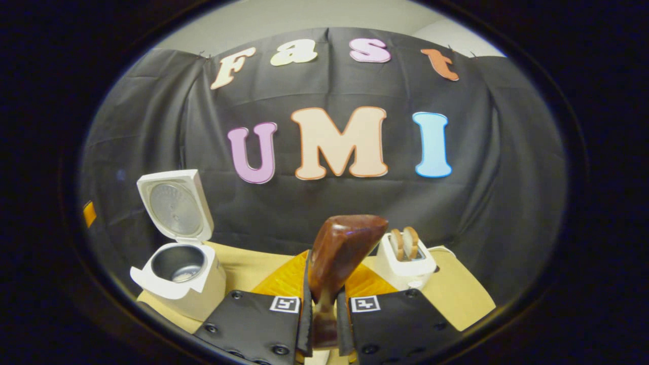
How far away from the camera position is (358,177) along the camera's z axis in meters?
0.65

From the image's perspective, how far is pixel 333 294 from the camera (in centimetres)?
7.8

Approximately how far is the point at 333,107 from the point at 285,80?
0.925 ft

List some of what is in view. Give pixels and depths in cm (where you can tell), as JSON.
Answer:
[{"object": "spoon", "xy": [338, 258], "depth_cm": 6.8}, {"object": "white holder", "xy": [405, 266], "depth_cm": 30.5}, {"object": "desk", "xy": [456, 294]}]

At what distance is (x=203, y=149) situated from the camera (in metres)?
0.67

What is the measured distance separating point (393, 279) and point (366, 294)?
1.072ft

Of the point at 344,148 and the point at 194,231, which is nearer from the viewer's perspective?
the point at 194,231

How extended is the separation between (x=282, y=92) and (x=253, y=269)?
0.84 metres

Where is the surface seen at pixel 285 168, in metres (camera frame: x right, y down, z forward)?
(-0.166, -0.081, 0.676)

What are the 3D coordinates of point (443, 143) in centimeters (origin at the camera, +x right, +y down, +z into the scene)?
(51.7, -20.5, 55.4)

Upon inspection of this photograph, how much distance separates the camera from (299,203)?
69.7 cm

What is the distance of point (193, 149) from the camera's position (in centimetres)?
64.1

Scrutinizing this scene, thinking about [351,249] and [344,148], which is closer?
[351,249]

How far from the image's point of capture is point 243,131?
66.0cm

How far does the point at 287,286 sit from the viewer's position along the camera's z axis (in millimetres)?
83

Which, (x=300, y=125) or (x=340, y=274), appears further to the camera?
(x=300, y=125)

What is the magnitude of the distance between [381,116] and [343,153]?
238mm

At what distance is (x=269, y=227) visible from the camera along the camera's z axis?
0.74 m
